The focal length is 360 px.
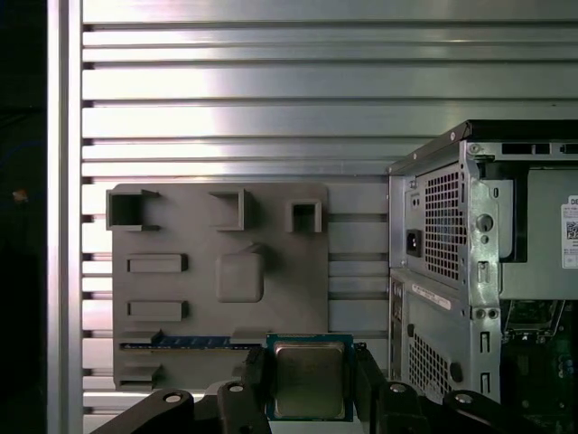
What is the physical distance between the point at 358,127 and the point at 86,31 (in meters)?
0.304

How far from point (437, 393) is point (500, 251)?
109mm

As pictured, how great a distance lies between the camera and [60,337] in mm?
369

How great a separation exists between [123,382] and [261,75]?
1.099 feet

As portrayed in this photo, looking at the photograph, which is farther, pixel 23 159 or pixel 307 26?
pixel 23 159

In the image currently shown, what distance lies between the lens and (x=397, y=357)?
0.325 m

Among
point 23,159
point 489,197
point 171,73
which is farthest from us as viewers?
point 23,159

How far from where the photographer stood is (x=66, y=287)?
1.213 feet

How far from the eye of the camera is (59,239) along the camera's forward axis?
1.210 ft

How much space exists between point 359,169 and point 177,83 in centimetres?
20.9

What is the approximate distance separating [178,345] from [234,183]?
0.549 ft

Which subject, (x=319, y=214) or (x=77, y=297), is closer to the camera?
(x=319, y=214)

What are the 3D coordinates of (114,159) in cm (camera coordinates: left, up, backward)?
(18.3, 6.5, -37.1)

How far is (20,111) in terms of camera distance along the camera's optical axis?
117.5cm

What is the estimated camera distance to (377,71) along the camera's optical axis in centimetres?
36.7

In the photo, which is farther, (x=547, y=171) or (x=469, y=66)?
(x=469, y=66)

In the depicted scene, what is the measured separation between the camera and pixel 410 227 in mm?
334

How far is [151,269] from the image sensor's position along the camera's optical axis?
35.3 cm

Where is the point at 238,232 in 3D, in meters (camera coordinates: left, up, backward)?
(0.051, -0.012, -0.361)

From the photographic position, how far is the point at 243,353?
358mm

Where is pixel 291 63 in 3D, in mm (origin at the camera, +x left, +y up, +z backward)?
(-2, 163, -368)

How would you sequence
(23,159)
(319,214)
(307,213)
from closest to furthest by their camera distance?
(319,214)
(307,213)
(23,159)

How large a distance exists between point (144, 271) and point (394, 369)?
262 mm
